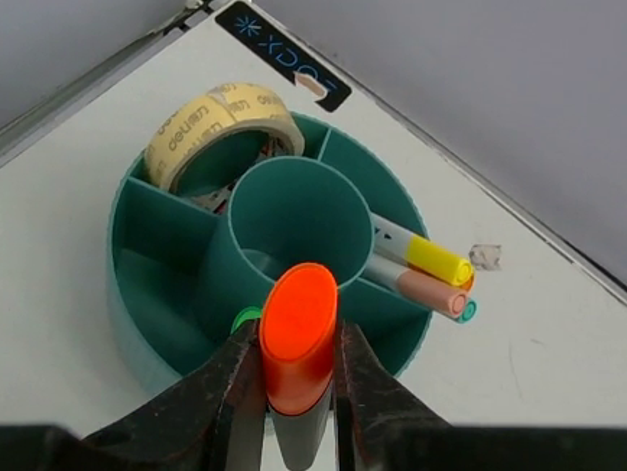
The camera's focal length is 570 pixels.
At full length, the orange cap at pixel (x=298, y=315) measures close to four centimetres.
Comparing the dark sticker at pixel (x=240, y=20) with the orange cap at pixel (x=298, y=315), the nearer to the camera is the orange cap.
